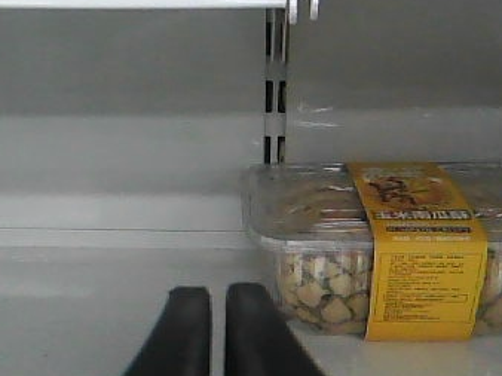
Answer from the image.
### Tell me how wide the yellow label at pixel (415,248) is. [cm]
7 cm

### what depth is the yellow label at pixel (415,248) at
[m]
0.48 m

